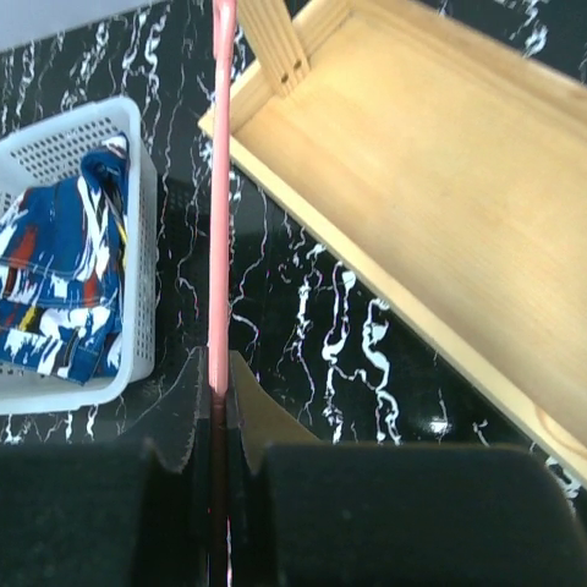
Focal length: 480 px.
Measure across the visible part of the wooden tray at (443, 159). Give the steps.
Actual span ≈ 23.6 cm
Opposite edges: (383, 296), (580, 85)
Span in the image = √((580 − 383)² + (296 − 85)²) = 289 px
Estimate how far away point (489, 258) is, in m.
0.431
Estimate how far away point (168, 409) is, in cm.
9.5
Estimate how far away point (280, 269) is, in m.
0.525
